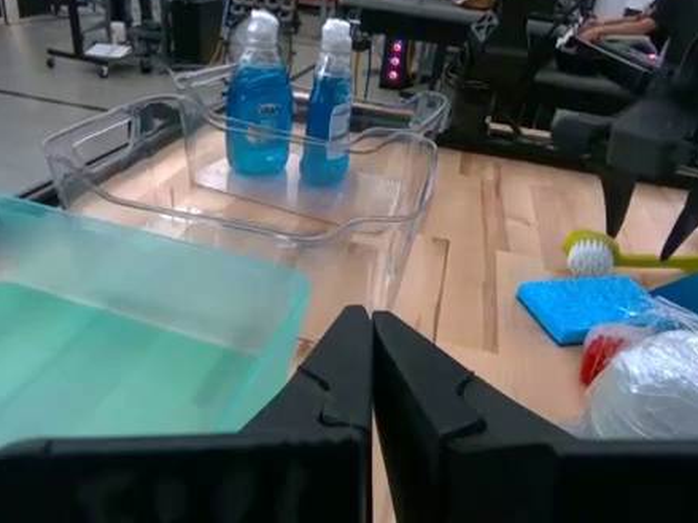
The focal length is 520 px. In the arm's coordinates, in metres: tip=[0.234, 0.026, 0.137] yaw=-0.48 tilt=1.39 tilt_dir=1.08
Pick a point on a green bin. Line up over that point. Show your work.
Green bin: pixel (24, 347)
Spot straight below the gripper: below the image
Gap right in the image ~ -0.193 m
Gap up in the image ~ 0.163 m
Image right, in the arm's axes = (cos(yaw), sin(yaw)) = (cos(-0.48), sin(-0.48)) = (0.887, -0.462)
Image up, in the arm's axes = (-sin(yaw), cos(yaw)) = (0.462, 0.887)
Move = gap right * image right + gap up * image up = -0.193 * (0.887, -0.462) + 0.163 * (0.462, 0.887) = (-0.096, 0.234) m
Target = tip + move = (0.234, 0.026) + (-0.096, 0.234) = (0.138, 0.260) m
Length of the move = sqrt((-0.096)**2 + 0.234**2) = 0.253 m
Already lined up (within 0.02 m)? 0.253 >= 0.02, so no
